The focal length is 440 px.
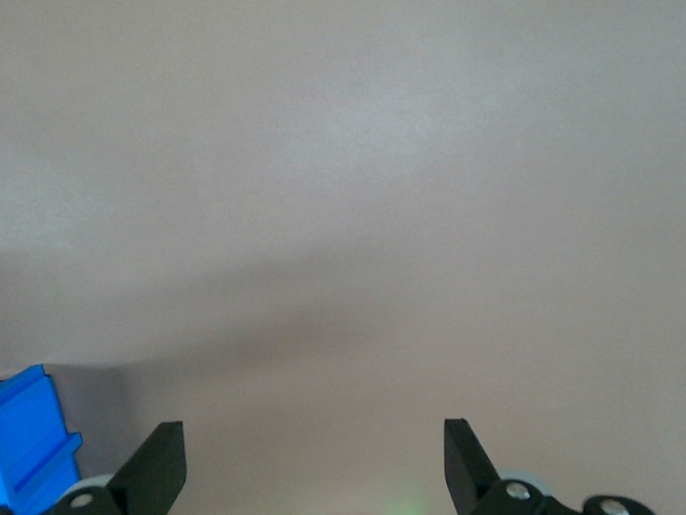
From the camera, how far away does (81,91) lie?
585 mm

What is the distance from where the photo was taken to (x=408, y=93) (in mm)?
589

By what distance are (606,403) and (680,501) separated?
21.6 cm

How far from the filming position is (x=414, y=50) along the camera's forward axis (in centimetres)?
58.1

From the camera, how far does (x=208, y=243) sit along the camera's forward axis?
2.028 feet

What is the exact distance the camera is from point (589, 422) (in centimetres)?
66.6

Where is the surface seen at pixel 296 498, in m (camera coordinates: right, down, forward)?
(-0.073, 0.379, 0.681)

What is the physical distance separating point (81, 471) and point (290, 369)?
0.37 m

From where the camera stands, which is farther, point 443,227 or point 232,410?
point 232,410

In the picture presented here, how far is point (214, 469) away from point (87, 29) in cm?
64.7

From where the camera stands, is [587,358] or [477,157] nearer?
[477,157]

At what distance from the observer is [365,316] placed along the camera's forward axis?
0.64m

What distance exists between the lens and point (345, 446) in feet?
2.19

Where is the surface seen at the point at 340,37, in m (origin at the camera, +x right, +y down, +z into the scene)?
(-0.003, -0.287, 0.577)

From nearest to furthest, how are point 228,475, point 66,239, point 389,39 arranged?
point 389,39, point 66,239, point 228,475

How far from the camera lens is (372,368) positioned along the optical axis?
0.65 meters

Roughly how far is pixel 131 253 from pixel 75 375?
208 mm

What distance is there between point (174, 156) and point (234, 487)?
50.5 cm

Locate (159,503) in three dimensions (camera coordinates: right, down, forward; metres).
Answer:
(-0.054, 0.073, 0.128)

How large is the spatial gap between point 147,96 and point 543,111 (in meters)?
0.53

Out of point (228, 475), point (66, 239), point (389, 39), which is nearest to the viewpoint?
point (389, 39)

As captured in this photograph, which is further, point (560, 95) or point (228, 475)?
point (228, 475)

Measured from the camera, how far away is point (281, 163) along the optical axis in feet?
1.98
